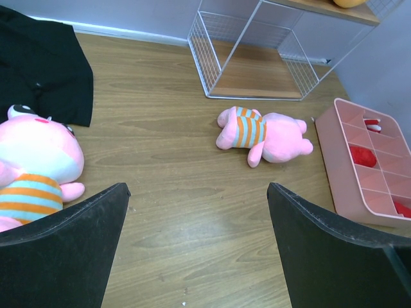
How much do the fingers need to go left or right to get in line with the pale pink toy @ (35, 160)? Reply in plain English. -> Should be 211 millimetres left.
